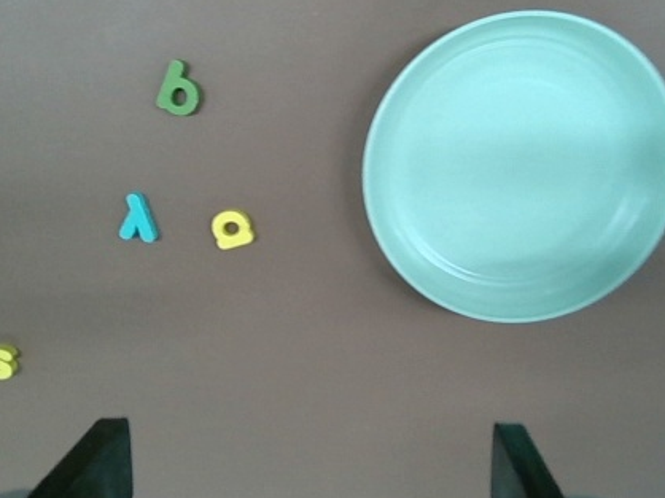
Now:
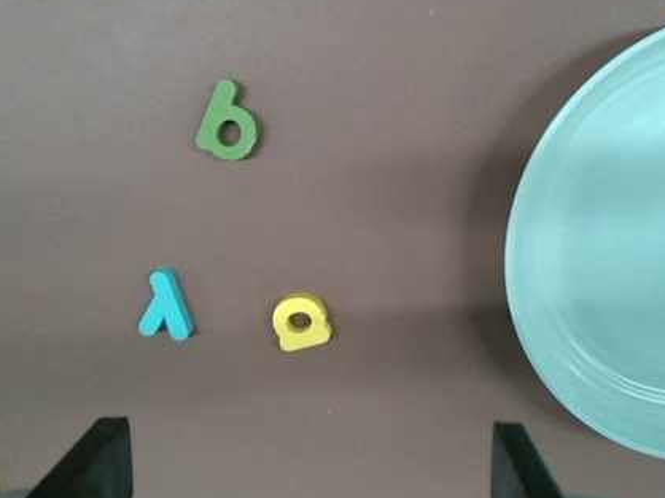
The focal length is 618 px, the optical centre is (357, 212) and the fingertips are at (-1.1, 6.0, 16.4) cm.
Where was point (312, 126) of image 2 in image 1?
[236, 91]
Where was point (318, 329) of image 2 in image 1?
[244, 234]
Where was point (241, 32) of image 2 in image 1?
[186, 27]
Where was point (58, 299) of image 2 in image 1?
[61, 215]
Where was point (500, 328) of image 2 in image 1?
[365, 230]
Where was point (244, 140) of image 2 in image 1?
[189, 102]
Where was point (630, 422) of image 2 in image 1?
[464, 297]
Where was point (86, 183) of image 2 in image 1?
[80, 132]
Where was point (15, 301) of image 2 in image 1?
[31, 216]
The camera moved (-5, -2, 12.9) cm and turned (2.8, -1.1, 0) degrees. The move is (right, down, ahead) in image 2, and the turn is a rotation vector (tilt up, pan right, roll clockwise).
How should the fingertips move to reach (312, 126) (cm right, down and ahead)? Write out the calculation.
Match in image 1: (236, 91)
Lens distortion: small
Corrected for the turn = (236, 91) rotated by (-2.8, 1.1, 0) degrees = (249, 122)
Disparity in x = 249 - 312 = -63 px
Pixels from centre = 249 - 357 = -108 px
Depth = (focal length · move right - pixels from centre · move ahead) / disparity = (618 · (-5) - (-108) · 12.9) / (-63) = (-3090 - (-1393.2)) / (-63) = -1696.8 / (-63) = 26.9 cm
Right of the camera = (x - centre x) · depth / focal length = (312 - 357) · 26.9 / 618 = -2.0 cm
Down from the camera = (y - centre y) · depth / focal length = (126 - 212) · 26.9 / 618 = -3.7 cm
From the fingertips = (right, down, depth) - fingertips = (-2.0, -3.7, 26.9) - (-1.1, 6.0, 16.4) = (-0.9, -9.7, 10.5) cm
Would the fingertips close on that exact spot? no
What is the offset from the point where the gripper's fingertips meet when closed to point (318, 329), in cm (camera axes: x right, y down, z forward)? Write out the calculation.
Match in image 1: (244, 234)
Lens distortion: small
Corrected for the turn = (244, 234) rotated by (-2.8, 1.1, 0) degrees = (256, 264)
Disparity in y = 264 - 329 = -65 px
Pixels from centre = 264 - 212 = 52 px
Depth = (focal length · move down - pixels from centre · move ahead) / disparity = (618 · (-2) - 52 · 12.9) / (-65) = (-1236 - 670.8) / (-65) = -1906.8 / (-65) = 29.3 cm
Right of the camera = (x - centre x) · depth / focal length = (318 - 357) · 29.3 / 618 = -1.8 cm
Down from the camera = (y - centre y) · depth / focal length = (329 - 212) · 29.3 / 618 = 5.5 cm
From the fingertips = (right, down, depth) - fingertips = (-1.8, 5.5, 29.3) - (-1.1, 6.0, 16.4) = (-0.7, -0.5, 12.9) cm
Would the fingertips close on that exact spot? no
